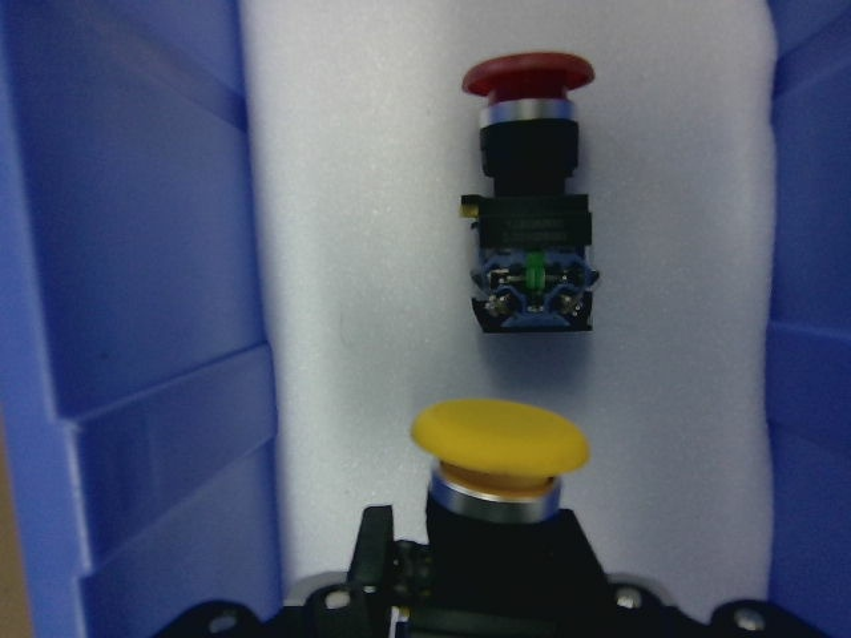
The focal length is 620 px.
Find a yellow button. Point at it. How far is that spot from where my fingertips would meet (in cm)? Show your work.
Where the fingertips would meet: pixel (476, 542), depth ≈ 16.0 cm
Yellow button: pixel (476, 435), depth ≈ 14.6 cm
Ahead = object depth - fingertip depth = 14.6 - 16.0 = -1.4 cm
Right of the fingertips ≈ -0.1 cm
Down from the fingertips ≈ -3.0 cm
Straight-line distance = sqrt(ahead^2 + right^2 + down^2) = sqrt((-1.4)^2 + (-0.1)^2 + (-3.0)^2) = 3.3 cm
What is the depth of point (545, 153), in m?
0.177
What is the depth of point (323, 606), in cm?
10.6
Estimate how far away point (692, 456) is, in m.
0.211
